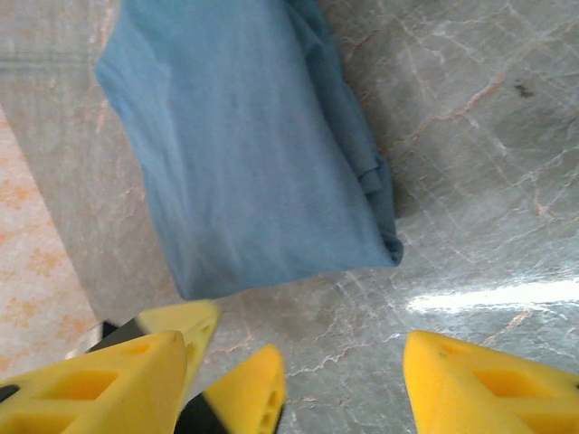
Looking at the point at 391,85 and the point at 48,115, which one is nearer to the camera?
the point at 391,85

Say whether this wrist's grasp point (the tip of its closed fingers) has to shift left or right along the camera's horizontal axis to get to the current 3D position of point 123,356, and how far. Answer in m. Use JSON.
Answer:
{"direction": "left", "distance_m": 0.037}

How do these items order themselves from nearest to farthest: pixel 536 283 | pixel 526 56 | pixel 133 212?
pixel 526 56
pixel 536 283
pixel 133 212

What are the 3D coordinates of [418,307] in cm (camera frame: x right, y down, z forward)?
(7.0, 5.2, 19.6)

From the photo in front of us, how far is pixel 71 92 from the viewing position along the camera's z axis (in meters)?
0.42

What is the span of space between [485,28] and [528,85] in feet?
0.09

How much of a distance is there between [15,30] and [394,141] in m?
0.56

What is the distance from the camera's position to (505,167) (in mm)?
147

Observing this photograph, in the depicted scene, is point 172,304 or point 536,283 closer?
point 536,283

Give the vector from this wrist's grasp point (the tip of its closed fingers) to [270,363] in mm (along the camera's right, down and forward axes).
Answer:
(-16, 66, 145)

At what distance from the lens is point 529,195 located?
0.474ft

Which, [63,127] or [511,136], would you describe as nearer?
[511,136]

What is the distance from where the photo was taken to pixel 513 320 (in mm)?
164

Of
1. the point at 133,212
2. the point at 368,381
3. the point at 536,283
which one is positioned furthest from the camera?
the point at 133,212

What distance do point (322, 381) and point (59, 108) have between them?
1.525ft

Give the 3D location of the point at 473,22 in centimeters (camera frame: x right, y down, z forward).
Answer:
(7.2, -7.6, 13.9)

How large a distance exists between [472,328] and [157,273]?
34.2 cm

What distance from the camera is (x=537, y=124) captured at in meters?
0.14

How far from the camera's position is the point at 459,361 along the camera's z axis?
0.237 ft

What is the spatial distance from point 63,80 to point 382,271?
0.44 metres

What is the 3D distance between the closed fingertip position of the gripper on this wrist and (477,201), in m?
0.11

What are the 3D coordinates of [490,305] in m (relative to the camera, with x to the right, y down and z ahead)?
(0.095, 0.044, 0.169)

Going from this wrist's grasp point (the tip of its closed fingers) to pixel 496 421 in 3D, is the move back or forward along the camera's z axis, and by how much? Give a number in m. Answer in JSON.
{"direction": "back", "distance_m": 0.039}

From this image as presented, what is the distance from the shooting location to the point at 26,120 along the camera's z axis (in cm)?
57.6

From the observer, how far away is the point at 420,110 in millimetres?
163

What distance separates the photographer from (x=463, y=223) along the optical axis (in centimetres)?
16.5

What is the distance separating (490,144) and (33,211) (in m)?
0.80
